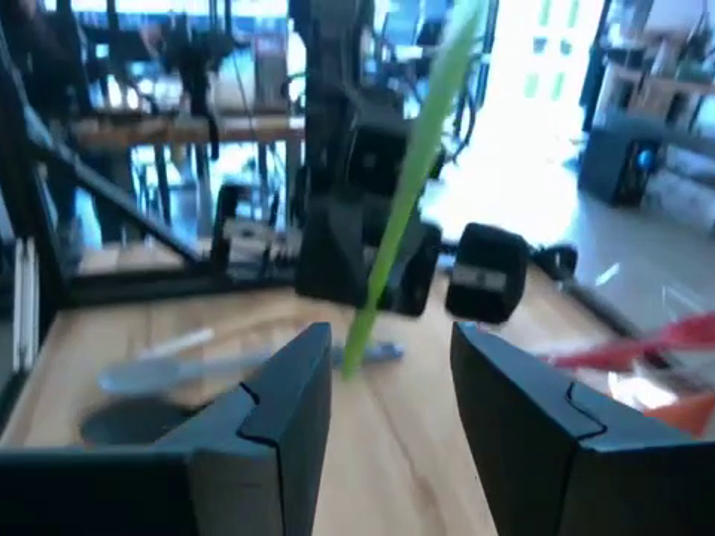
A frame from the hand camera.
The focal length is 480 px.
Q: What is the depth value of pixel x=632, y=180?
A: Close to 3.243 m.
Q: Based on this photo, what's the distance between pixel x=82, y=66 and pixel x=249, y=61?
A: Just about 0.515 m.
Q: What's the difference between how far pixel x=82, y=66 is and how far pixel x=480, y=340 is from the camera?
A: by 1.406 m
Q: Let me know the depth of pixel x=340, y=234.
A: That's 0.252 m.
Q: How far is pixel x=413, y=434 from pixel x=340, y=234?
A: My estimate is 0.307 m.
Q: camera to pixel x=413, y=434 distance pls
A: Close to 0.489 m.
